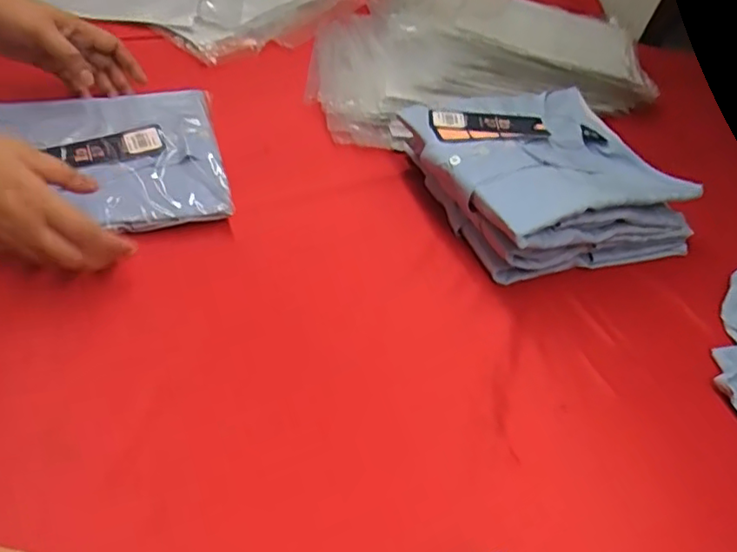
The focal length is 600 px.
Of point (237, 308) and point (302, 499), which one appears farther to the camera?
point (237, 308)

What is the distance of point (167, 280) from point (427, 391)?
0.255 metres

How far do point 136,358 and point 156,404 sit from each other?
0.044 meters

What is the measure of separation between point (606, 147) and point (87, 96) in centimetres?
58.0

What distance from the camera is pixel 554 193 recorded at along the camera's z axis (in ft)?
1.796

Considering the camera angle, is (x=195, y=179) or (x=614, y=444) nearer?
(x=614, y=444)

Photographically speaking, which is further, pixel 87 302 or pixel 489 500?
pixel 87 302

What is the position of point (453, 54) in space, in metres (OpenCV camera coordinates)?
(0.115, -0.302, 0.810)

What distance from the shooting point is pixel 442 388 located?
481 mm

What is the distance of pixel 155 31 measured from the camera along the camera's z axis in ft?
2.715

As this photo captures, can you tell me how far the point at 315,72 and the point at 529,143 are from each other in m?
0.310

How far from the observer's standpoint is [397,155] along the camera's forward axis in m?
0.708

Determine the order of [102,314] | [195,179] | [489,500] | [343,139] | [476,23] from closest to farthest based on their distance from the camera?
[489,500]
[102,314]
[195,179]
[343,139]
[476,23]

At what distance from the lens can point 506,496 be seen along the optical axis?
1.470ft

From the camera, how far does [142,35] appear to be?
81.9 cm

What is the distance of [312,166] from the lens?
660mm

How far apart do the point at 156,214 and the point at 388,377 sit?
265 millimetres

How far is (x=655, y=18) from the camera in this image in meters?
1.156

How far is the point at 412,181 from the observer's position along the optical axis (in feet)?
2.178

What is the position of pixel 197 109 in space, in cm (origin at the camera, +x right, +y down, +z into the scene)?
(-18.5, -18.0, 64.4)

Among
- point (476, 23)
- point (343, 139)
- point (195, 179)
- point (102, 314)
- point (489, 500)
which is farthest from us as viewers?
point (476, 23)

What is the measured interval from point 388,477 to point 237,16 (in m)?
0.702

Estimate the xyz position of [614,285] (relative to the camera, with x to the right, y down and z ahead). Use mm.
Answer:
(251, 9, 607)
